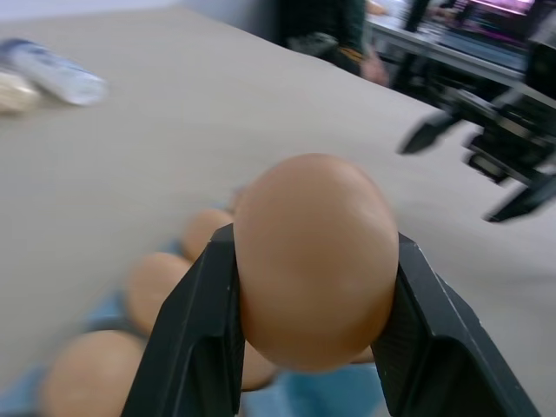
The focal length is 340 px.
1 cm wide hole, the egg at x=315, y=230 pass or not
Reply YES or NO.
NO
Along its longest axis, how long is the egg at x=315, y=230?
around 4.6 cm
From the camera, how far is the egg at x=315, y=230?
around 6.6 cm
